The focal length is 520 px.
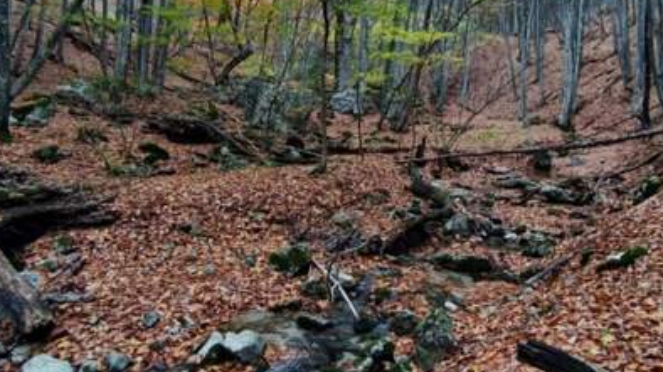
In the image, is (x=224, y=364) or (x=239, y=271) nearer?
(x=224, y=364)

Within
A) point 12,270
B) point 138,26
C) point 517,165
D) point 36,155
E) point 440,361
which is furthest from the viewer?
point 138,26

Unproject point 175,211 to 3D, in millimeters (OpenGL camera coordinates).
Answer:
(-2273, -360, -7758)

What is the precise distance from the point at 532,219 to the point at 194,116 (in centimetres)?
803

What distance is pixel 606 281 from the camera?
4745mm

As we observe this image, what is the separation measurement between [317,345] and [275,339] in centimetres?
42

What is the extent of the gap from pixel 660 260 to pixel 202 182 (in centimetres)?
660

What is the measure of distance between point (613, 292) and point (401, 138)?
11.1 metres

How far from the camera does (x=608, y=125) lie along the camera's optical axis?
15.3 meters

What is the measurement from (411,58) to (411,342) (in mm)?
7216

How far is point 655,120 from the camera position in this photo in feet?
42.9

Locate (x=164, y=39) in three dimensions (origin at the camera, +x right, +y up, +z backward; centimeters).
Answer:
(-433, 382, -1353)

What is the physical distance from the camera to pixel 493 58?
103 feet

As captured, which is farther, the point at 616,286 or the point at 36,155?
the point at 36,155

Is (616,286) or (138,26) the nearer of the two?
(616,286)

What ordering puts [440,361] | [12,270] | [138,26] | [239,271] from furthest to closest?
[138,26], [239,271], [12,270], [440,361]

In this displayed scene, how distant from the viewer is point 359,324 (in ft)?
17.7

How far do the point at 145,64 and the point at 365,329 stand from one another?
569 inches

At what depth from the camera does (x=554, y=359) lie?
2.66 meters

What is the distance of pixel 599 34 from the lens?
26.8 m

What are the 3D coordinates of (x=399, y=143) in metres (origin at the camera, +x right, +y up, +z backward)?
(1.92, 1.19, -14.27)

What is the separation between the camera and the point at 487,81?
3000 cm

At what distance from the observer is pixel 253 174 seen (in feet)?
30.9
